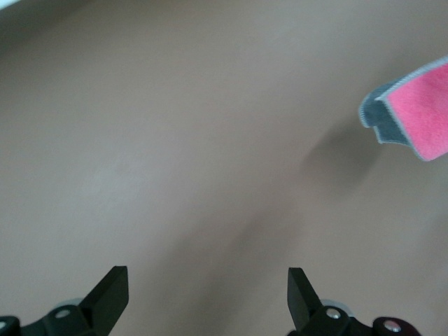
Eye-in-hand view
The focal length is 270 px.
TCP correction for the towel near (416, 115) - Right 8.4 in, then up 4.3 in.
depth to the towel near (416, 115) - 11.3 in.
